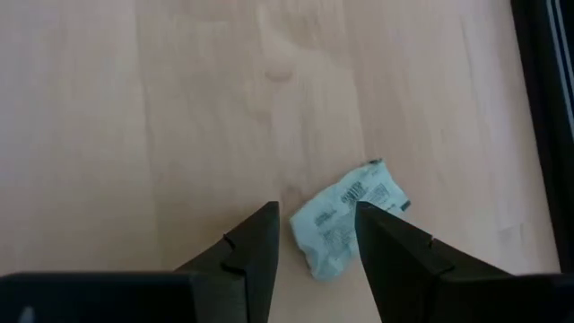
With the gripper as reference, the crumpled sachet at 345,220 sits to the right.
The range from the camera to the crumpled sachet at 345,220 is 5.1 inches.
